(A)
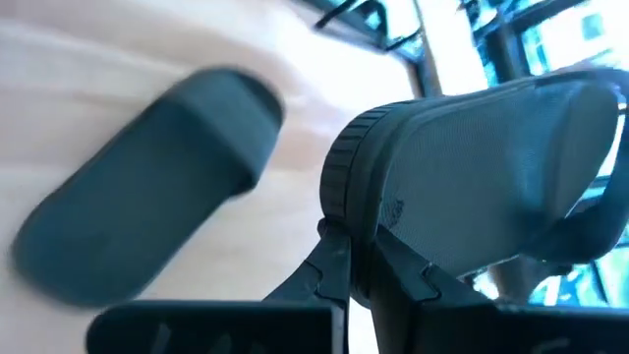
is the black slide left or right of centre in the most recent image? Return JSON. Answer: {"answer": "left"}
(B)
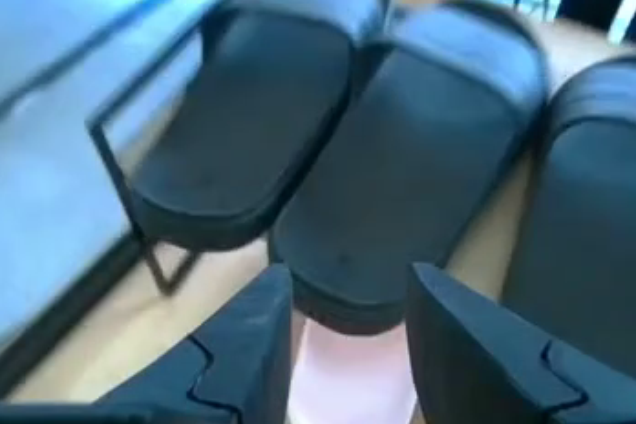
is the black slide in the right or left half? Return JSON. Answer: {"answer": "right"}
